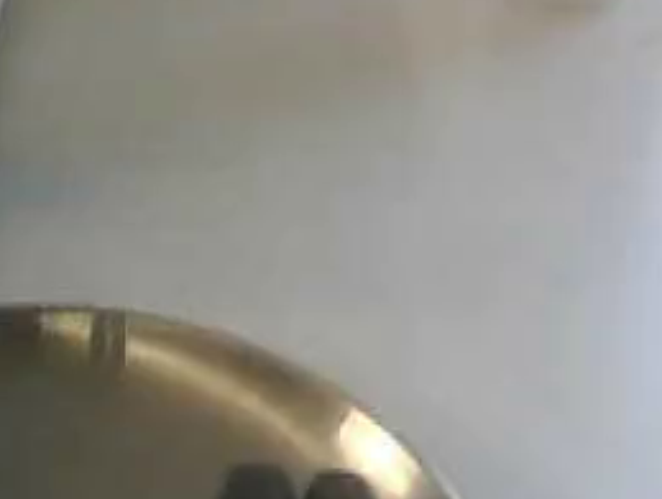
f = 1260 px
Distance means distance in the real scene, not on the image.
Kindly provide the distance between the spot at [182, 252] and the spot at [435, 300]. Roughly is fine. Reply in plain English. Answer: The distance is about 4in.
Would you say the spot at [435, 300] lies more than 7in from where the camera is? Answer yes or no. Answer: yes
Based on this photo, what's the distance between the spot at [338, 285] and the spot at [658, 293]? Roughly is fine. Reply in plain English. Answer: It comes to 4in.
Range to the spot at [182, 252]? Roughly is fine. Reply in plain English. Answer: 17in, roughly.
